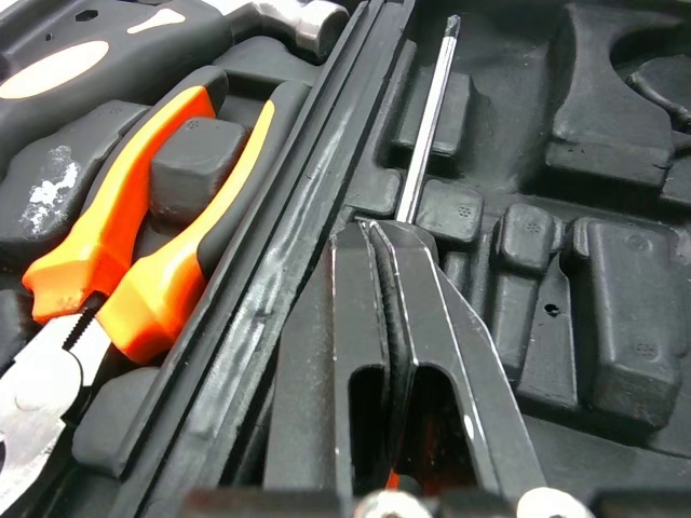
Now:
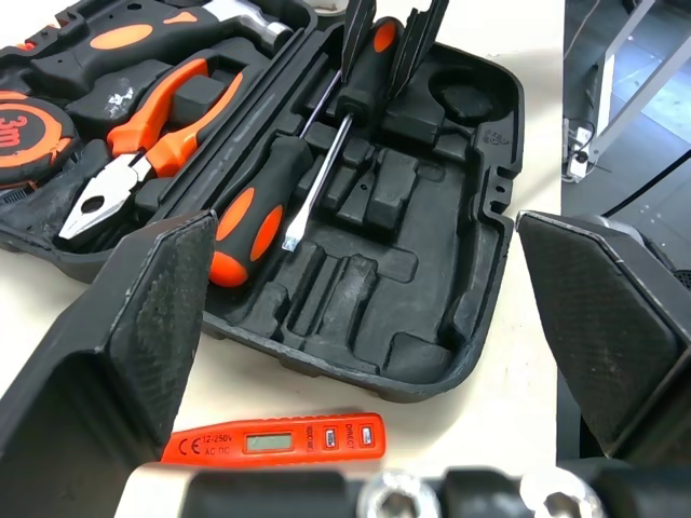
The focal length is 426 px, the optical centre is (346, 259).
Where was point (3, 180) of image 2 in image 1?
out of view
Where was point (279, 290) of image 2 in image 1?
out of view
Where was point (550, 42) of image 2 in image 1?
out of view
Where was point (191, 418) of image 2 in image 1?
out of view
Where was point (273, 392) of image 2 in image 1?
out of view
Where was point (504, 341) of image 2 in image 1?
out of view
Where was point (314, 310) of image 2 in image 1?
out of view
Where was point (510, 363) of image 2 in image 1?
out of view
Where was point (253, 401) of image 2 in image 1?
out of view
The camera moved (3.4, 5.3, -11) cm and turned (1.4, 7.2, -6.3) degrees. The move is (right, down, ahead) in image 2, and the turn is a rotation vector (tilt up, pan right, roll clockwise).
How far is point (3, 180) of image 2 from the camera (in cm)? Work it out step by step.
In image 1: out of view, so can't triangulate
Estimated depth ≈ 19.6 cm
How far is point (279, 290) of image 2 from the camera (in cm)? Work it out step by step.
In image 1: out of view, so can't triangulate
Estimated depth ≈ 19.2 cm
